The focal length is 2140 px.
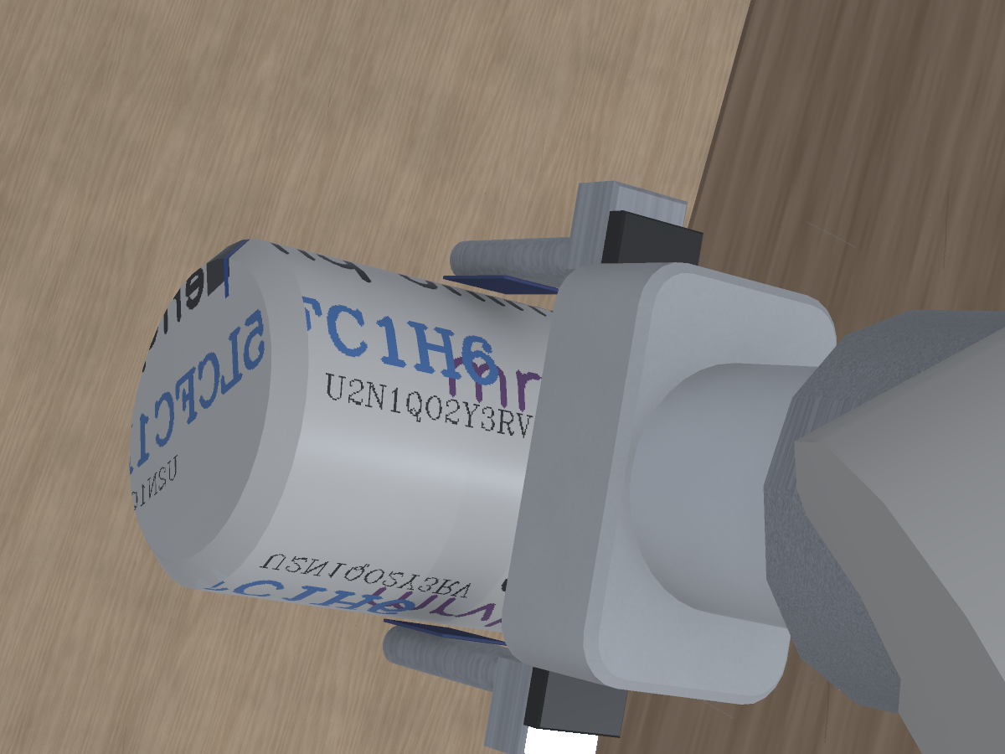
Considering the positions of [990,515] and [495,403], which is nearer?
[990,515]

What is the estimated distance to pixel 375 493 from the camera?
0.481 metres

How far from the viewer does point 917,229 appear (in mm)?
868

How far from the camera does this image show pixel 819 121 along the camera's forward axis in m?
0.880

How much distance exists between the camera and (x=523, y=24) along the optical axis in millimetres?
1697

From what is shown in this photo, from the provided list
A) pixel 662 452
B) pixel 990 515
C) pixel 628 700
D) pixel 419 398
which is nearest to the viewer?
pixel 990 515

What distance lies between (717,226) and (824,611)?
0.523 meters

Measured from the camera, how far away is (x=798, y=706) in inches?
32.58

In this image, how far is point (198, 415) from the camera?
49.8 cm

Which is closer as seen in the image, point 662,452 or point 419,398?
point 662,452

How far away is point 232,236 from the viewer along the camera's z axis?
1.668 meters

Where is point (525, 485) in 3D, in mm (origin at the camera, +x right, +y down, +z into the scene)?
(5, 23, 445)

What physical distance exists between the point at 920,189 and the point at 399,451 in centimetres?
44.5

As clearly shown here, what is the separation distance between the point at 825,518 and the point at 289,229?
1.349 meters

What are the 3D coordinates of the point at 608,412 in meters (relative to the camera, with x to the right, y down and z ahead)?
(0.021, 0.007, 0.426)

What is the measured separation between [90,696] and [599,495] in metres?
1.233

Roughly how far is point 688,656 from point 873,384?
0.311 feet

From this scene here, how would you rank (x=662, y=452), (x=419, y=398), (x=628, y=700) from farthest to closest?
(x=628, y=700), (x=419, y=398), (x=662, y=452)

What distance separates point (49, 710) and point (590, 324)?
1.236 m

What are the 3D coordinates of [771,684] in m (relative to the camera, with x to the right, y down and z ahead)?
(0.056, 0.064, 0.443)

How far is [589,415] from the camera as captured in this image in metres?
0.431

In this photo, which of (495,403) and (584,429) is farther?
(495,403)

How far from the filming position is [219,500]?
1.579 ft
